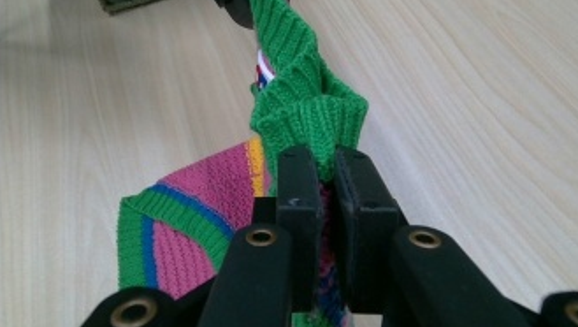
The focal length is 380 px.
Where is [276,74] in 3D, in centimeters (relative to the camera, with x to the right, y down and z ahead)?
(-0.5, -3.2, 13.7)

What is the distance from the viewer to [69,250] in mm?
248

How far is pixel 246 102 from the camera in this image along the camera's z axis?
0.959 feet

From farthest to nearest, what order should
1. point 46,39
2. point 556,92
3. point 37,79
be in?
point 46,39 > point 37,79 > point 556,92

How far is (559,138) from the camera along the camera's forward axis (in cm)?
25.9

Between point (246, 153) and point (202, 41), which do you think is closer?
point (246, 153)

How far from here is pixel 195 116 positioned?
0.289 m

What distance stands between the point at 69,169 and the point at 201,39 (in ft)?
0.491

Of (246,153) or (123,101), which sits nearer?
(246,153)

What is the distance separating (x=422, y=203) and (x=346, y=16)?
0.175m

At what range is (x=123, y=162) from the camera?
0.903ft

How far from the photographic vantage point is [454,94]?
28.1 centimetres

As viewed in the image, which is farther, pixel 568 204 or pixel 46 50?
pixel 46 50

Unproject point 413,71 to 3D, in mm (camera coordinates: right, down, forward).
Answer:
(96, -71, 294)

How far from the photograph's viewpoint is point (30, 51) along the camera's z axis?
0.337 meters

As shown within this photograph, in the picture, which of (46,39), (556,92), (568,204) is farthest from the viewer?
(46,39)

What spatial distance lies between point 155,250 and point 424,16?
278 millimetres

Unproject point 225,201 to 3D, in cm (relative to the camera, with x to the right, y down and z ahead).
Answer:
(-4.1, 2.4, 24.6)

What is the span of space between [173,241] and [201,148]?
0.229ft

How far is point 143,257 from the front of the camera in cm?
23.9

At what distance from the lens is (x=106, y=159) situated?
0.912 ft

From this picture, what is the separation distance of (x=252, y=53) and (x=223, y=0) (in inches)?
5.48

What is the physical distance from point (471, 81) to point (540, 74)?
51mm
